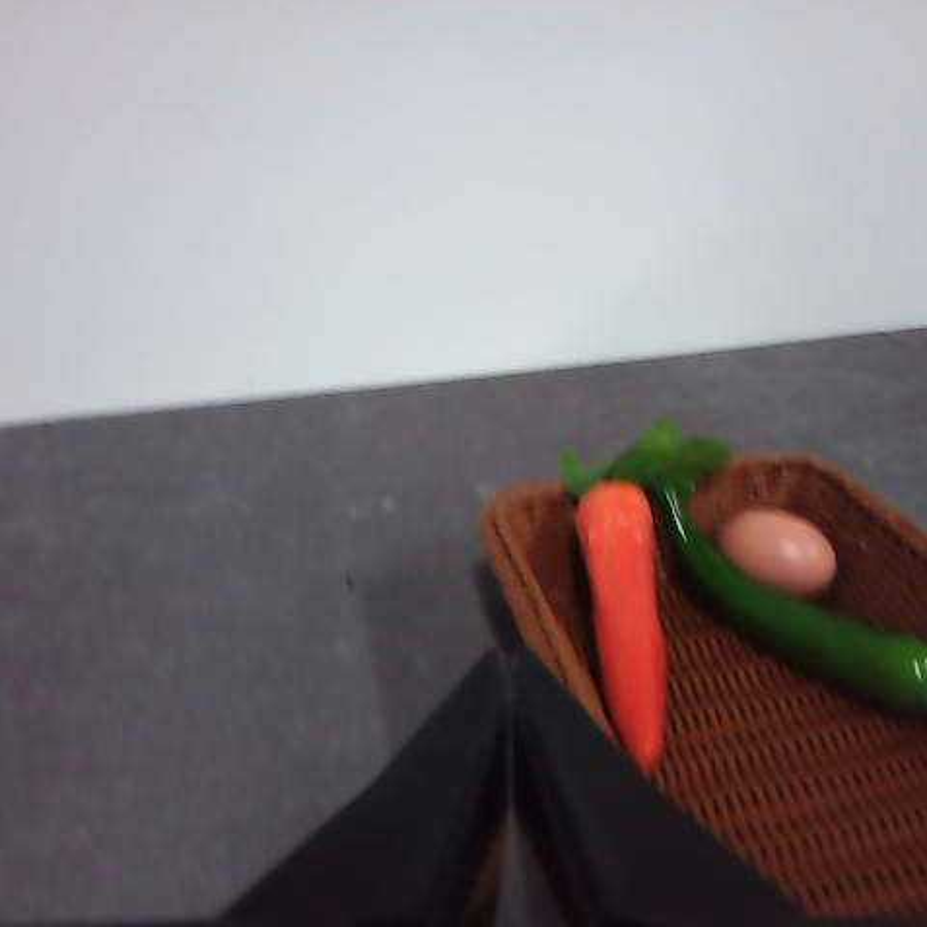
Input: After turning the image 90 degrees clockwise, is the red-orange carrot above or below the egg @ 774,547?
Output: above
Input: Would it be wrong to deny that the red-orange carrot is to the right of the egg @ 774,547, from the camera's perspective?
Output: no
